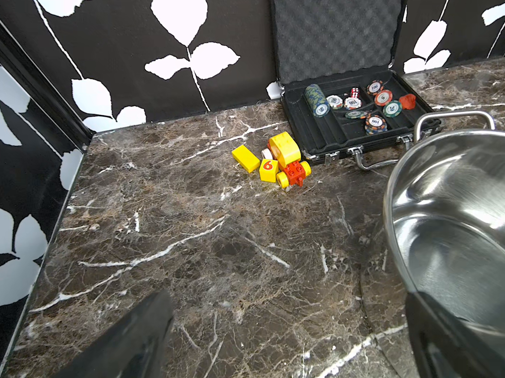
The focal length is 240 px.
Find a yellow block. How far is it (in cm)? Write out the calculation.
Location: (284, 147)
Edge pixels: (277, 134), (291, 162)
Apparent size = sqrt((291 - 277)^2 + (162 - 134)^2) = 31 px
True size: about 5.5 cm
Distance = focal length * true size / apparent size = 240 * 5.5 / 31 = 42.6 cm
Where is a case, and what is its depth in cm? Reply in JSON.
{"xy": [337, 9], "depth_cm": 50.4}
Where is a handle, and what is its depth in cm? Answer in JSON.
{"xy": [484, 114], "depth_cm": 30.0}
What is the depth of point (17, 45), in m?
0.43
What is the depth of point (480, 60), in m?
0.72
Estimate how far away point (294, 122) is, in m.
0.52
